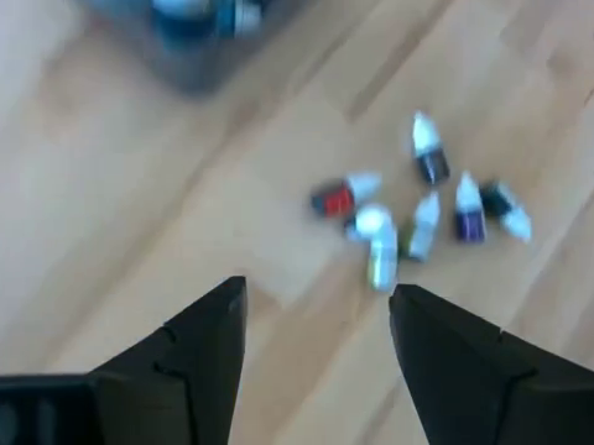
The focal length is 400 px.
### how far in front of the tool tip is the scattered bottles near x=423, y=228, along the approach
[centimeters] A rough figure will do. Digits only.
16

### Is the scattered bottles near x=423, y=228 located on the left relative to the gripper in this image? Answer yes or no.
No

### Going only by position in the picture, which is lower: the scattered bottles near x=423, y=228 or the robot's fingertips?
The robot's fingertips

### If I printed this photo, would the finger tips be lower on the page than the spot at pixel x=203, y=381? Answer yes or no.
No

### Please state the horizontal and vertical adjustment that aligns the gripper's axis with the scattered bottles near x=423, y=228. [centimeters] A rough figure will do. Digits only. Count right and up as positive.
[8, -4]

